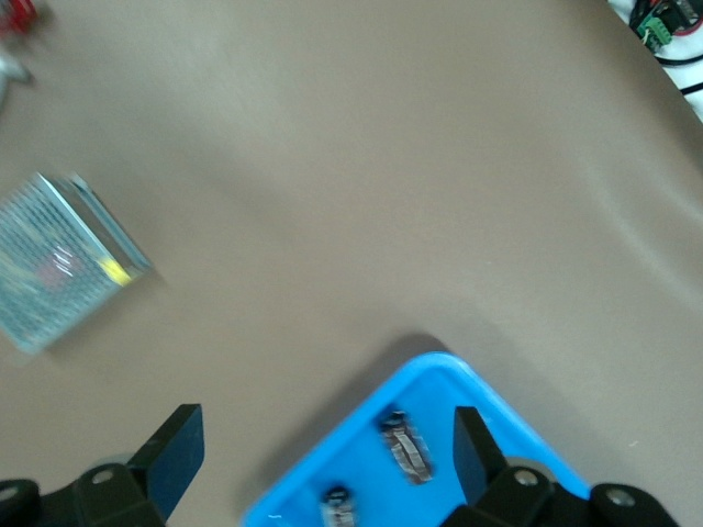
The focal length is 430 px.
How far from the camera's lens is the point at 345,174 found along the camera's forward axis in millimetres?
372

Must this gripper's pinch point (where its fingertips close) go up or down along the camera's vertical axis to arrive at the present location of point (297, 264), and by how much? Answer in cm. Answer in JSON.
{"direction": "up", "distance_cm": 6.6}

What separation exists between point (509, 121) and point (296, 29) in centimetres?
19.8

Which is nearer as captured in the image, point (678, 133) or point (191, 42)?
point (191, 42)

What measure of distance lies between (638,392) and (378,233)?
0.977 ft

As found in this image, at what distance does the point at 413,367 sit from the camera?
362 millimetres

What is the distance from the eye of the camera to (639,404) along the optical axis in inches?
16.17

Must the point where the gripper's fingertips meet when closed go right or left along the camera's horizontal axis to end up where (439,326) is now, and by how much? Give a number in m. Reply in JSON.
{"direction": "right", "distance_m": 0.089}

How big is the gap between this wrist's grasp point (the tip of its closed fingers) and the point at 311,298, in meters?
0.226

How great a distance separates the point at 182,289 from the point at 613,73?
42.4cm

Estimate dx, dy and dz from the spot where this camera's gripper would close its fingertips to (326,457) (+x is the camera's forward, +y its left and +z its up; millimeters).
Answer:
(207, 14, -103)

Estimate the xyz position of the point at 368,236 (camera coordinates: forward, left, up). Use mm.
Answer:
(380, -12, 28)

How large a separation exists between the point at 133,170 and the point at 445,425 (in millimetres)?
364

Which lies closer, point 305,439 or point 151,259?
point 151,259

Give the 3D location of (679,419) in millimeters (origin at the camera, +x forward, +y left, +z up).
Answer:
(415, -319, -149)

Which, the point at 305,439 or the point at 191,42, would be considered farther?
the point at 305,439

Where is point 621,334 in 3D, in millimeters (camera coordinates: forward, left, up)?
(400, -252, -63)

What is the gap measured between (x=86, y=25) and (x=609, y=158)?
461mm

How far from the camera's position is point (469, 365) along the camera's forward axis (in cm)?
36.8

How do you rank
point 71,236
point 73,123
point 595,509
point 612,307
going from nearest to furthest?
point 595,509, point 71,236, point 73,123, point 612,307

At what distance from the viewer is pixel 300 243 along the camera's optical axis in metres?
0.378

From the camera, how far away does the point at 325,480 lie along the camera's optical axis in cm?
40.4

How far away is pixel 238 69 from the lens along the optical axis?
35.7cm

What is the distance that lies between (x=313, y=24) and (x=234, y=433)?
371mm

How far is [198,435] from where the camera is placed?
0.485 feet

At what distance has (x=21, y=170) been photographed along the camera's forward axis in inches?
14.24

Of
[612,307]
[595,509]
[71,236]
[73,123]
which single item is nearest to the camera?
[595,509]
